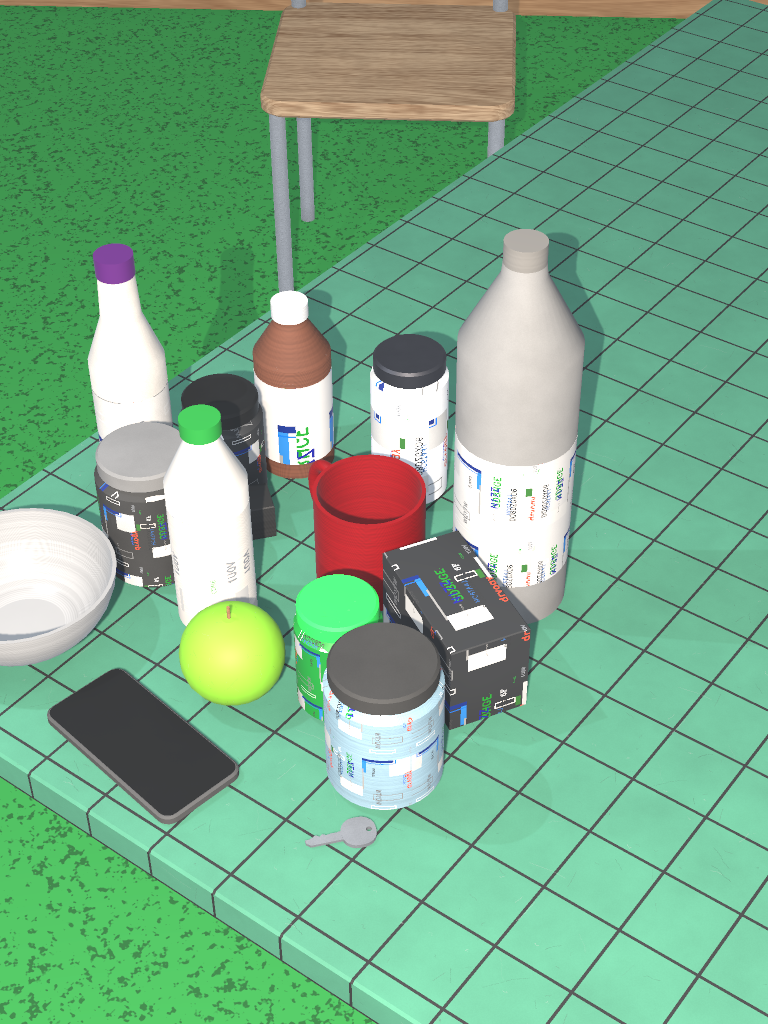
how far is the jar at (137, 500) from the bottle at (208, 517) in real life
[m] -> 0.08 meters
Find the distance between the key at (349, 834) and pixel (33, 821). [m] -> 1.26 meters
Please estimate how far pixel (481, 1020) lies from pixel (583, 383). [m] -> 0.66 meters
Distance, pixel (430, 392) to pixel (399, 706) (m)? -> 0.32 meters
